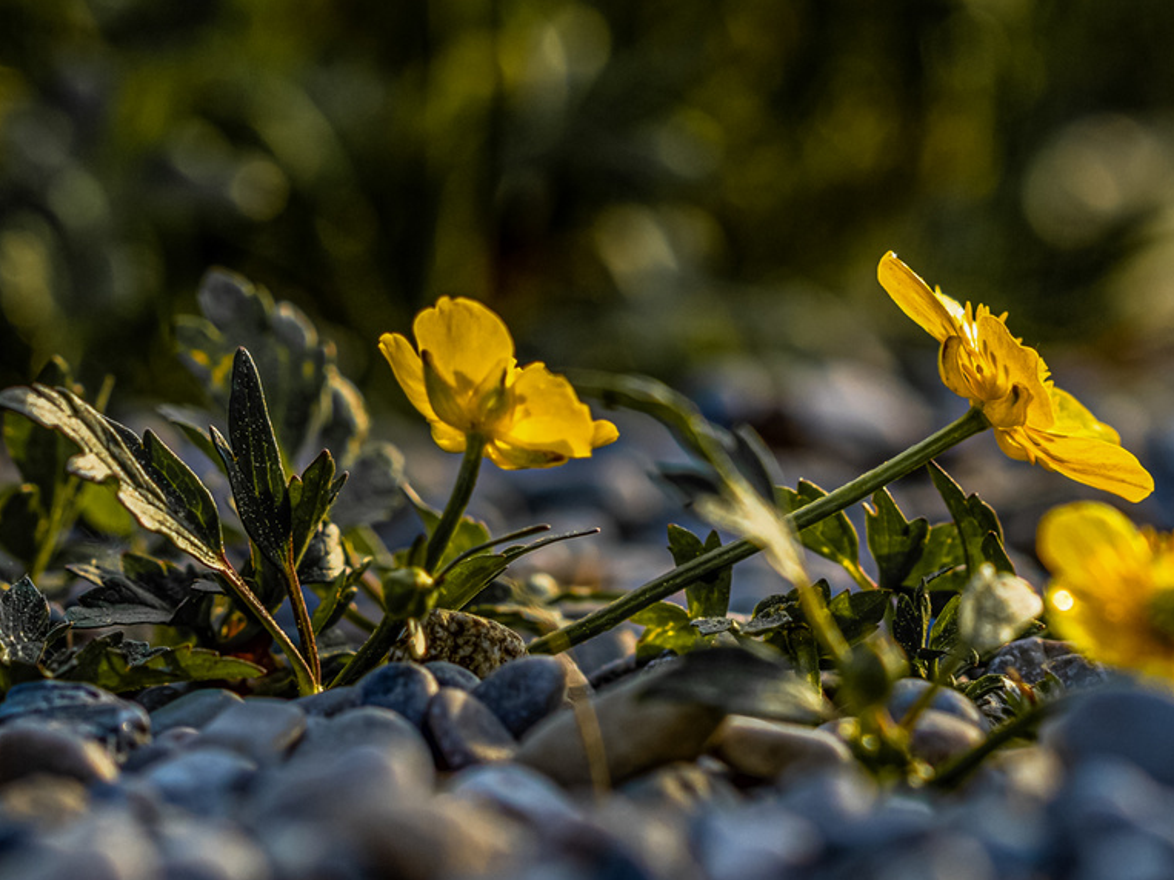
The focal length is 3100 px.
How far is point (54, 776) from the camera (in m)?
0.245
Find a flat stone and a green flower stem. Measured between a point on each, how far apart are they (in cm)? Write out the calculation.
Flat stone: at (622, 733), depth ≈ 24.9 cm
Green flower stem: at (750, 550), depth ≈ 25.1 cm
Gap across the image ≈ 1.8 cm
Depth gap = 25.1 - 24.9 = 0.2 cm
Total distance = sqrt(gap across the image^2 + depth gap^2) = sqrt(1.8^2 + 0.2^2) = 1.8 cm
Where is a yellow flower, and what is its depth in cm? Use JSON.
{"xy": [1170, 602], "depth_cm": 24.8}
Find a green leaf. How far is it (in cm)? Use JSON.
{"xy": [116, 466], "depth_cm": 25.8}
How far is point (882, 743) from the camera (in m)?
0.250
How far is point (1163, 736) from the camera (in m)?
0.235
